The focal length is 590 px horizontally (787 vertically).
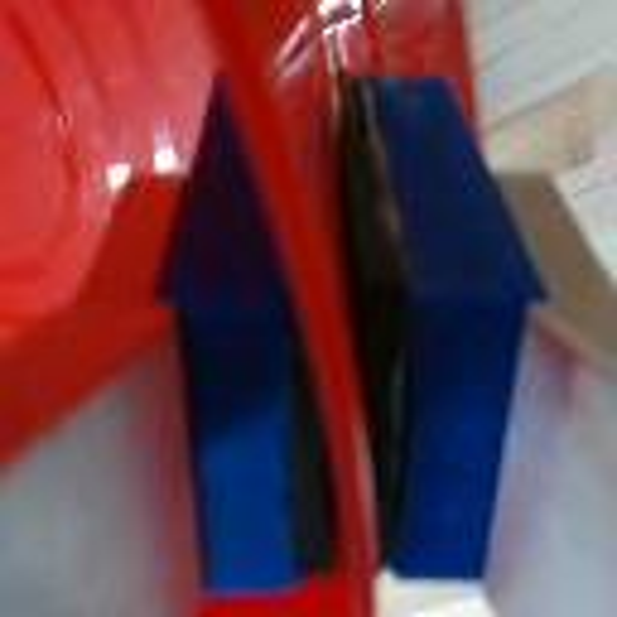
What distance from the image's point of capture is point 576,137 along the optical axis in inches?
11.84

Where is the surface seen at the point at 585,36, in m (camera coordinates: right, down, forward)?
(0.129, -0.095, 0.281)

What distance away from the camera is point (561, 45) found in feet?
0.931

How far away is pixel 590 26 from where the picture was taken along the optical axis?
279 millimetres

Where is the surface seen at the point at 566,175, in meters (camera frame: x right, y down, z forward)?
(0.132, -0.051, 0.309)

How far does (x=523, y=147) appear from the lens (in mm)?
305

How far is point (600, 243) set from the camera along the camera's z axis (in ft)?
1.065

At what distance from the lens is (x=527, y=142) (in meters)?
0.304

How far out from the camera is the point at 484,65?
0.291 metres

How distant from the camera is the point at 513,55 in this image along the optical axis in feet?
0.943

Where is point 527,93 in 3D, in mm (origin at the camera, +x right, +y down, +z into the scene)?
(107, -78, 294)

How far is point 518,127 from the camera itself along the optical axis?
302 mm
